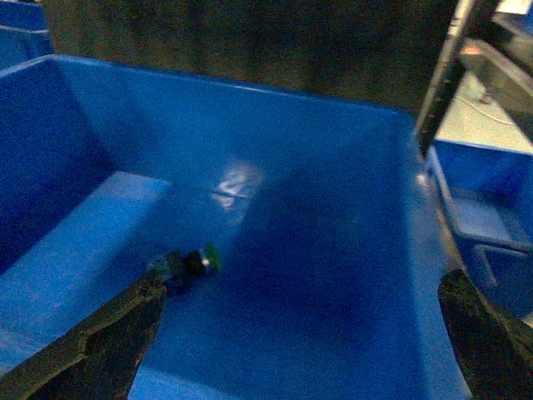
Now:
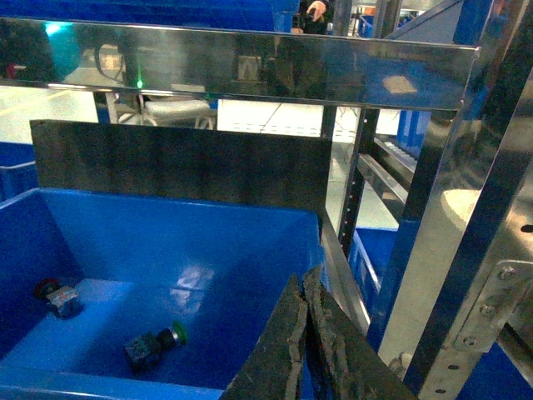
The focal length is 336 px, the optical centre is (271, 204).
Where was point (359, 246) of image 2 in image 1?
[433, 160]
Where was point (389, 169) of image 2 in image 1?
[515, 59]
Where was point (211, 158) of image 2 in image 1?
[270, 20]
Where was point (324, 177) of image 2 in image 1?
[432, 58]
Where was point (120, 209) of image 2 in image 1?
[150, 89]
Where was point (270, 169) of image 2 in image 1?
[353, 42]
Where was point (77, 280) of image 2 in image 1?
[106, 171]
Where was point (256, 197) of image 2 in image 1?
[327, 83]
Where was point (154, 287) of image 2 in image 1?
[192, 190]
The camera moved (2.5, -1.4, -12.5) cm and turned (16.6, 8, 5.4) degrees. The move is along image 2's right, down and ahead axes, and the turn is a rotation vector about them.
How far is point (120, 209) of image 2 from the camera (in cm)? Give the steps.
Match in image 1: (150, 89)
Lens distortion: small
Corrected for the turn = (150, 89) rotated by (-16.6, -8, -5.4) degrees = (95, 201)
Parallax in x = 95 - 120 = -25 px
Pixels from centre = 95 - 271 = -176 px
Depth = (focal length × move right - pixels from centre × move ahead) / parallax = (336 × 2.5 - (-176) × (-12.5)) / (-25) = (840 - 2200) / (-25) = -1360 / (-25) = 54.4 cm
